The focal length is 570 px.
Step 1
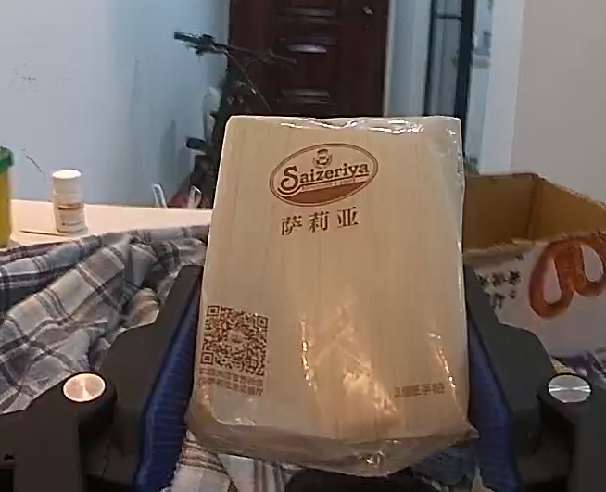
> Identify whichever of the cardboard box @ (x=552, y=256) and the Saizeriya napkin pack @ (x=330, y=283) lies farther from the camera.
cardboard box
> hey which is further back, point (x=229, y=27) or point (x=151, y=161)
point (x=229, y=27)
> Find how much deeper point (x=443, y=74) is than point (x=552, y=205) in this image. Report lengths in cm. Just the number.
236.4
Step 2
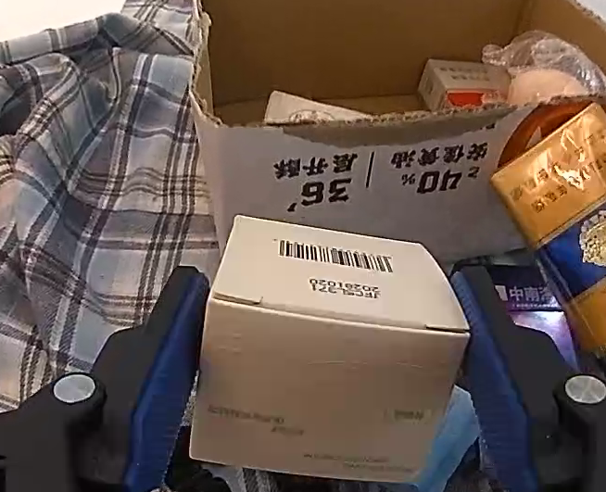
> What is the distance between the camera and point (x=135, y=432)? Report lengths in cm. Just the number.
7.4
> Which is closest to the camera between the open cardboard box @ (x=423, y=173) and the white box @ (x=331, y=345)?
white box
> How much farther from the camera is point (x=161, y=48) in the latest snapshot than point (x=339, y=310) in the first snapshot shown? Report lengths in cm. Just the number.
24.3
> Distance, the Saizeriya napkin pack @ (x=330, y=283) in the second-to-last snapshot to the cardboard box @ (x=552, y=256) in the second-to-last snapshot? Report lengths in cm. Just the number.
26.2
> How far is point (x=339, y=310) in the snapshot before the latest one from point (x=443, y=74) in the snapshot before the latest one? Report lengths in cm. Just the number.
292.9
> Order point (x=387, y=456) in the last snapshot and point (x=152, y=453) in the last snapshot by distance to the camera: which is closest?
point (x=152, y=453) in the last snapshot
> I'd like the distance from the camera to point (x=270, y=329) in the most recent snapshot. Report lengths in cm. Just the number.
10.4
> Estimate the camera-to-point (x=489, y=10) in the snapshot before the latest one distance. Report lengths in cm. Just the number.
226.9
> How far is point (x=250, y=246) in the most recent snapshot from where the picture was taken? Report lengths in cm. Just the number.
12.2
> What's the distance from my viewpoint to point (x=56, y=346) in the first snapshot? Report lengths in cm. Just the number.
31.1
